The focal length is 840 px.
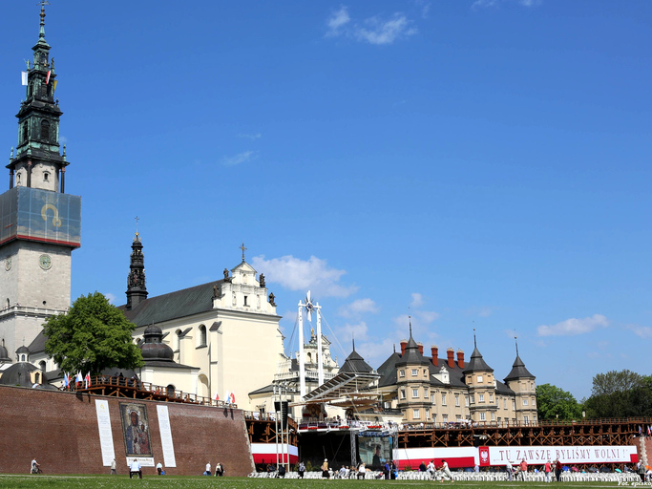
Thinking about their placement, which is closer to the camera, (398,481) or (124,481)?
(124,481)

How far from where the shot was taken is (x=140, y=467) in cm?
4977

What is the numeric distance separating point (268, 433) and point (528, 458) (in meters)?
27.2

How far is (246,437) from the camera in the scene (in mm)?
62478

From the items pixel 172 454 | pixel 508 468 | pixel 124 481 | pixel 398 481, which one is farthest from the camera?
pixel 508 468

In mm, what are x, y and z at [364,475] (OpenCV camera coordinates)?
(2524, 15259, 55638)

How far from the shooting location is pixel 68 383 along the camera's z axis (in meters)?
58.2

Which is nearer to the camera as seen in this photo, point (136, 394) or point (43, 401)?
point (43, 401)

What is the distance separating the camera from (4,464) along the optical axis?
1742 inches

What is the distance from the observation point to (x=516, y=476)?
206 ft

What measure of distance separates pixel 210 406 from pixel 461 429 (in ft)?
88.7

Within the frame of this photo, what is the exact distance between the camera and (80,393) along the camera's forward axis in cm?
5127

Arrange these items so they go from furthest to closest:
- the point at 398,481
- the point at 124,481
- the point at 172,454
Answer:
the point at 172,454, the point at 398,481, the point at 124,481

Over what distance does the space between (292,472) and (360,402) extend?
61.0 ft

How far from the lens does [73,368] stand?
67.7m

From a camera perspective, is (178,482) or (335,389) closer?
(178,482)

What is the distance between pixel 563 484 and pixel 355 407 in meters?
36.7

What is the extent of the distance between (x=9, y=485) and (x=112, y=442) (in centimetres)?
2331

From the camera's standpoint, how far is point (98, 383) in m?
55.8

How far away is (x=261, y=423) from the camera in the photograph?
6618 centimetres

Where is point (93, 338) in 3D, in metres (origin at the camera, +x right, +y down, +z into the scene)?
(-18.60, 7.51, 66.78)

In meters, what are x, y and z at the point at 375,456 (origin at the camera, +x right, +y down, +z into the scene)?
(4.17, 17.78, 70.70)

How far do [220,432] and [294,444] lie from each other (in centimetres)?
1009
